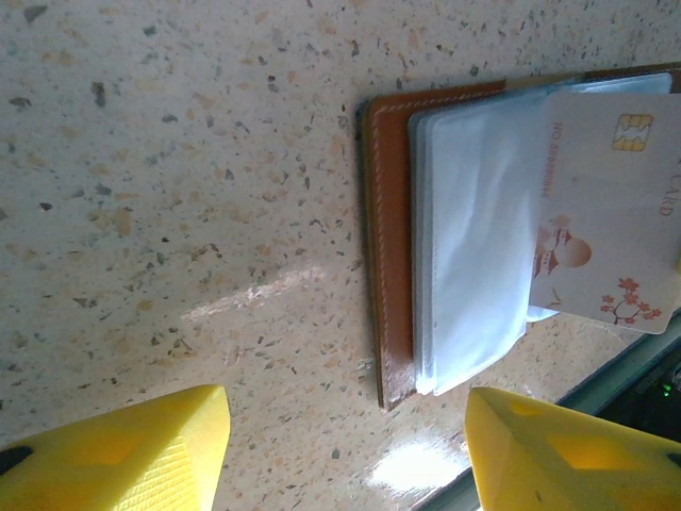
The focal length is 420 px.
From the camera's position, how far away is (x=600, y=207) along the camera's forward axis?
0.139 metres

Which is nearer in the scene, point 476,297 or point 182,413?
point 182,413

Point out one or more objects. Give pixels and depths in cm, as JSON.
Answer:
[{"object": "pale card", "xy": [596, 202], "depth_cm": 13.9}]

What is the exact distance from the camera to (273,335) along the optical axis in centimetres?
11.6

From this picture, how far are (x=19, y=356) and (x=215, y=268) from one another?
0.138 ft

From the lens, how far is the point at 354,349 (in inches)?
5.40

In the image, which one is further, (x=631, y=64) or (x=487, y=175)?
(x=631, y=64)

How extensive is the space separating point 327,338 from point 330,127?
0.205ft

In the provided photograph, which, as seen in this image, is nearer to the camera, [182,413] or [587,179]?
[182,413]

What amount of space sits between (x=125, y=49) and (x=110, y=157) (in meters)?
0.020

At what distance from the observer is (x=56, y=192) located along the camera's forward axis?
0.077 meters

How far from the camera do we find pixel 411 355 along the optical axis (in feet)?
0.471

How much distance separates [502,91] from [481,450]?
4.31 inches

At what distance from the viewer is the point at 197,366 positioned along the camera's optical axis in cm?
10.6

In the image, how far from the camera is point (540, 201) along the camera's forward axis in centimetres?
14.8

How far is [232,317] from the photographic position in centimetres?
10.7

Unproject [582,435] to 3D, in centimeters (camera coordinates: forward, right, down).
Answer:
(6.8, 4.0, 3.0)

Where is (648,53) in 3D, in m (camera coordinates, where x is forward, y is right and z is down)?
(0.185, 0.139, -0.091)
